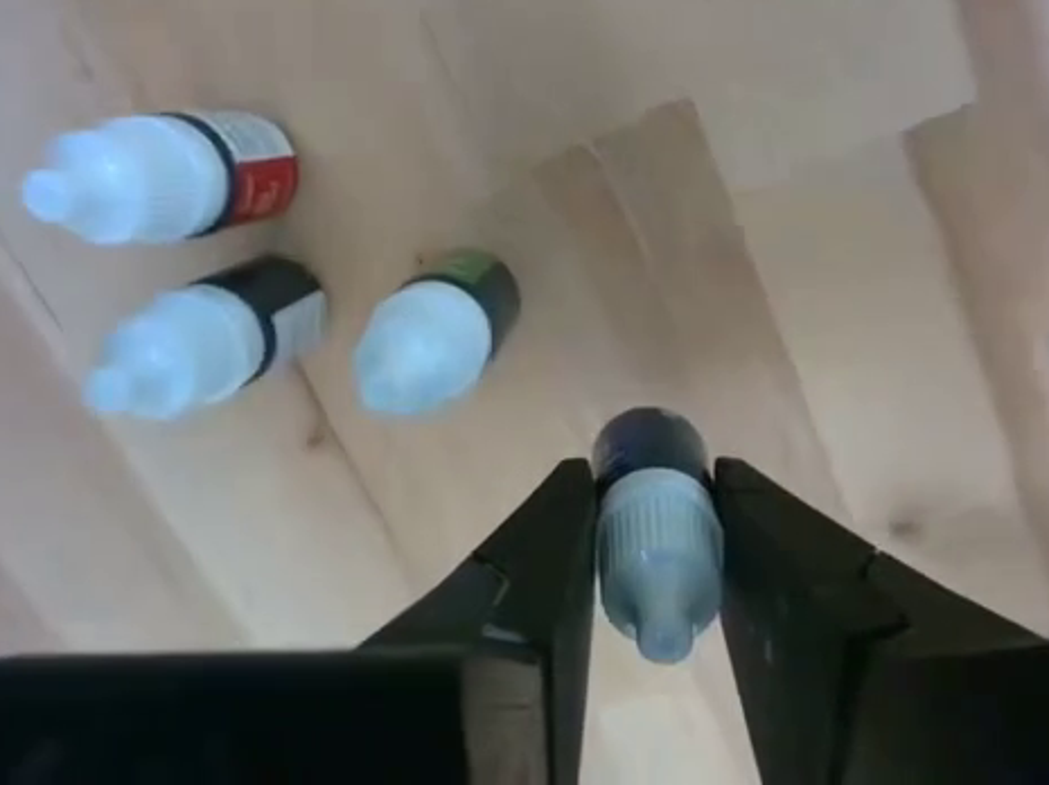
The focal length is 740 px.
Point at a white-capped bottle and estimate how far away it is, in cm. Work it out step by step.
Location: (152, 177)
Endpoints: (155, 116), (165, 242)
Size in pixels = √((165 - 155)² + (242 - 116)²) = 126 px
True size ≈ 1.7 cm
Depth = focal length × true size / size in pixels = 740 × 1.7 / 126 = 10.0 cm
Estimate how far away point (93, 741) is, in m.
0.036
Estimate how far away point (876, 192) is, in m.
0.126
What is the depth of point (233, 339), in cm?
10.9
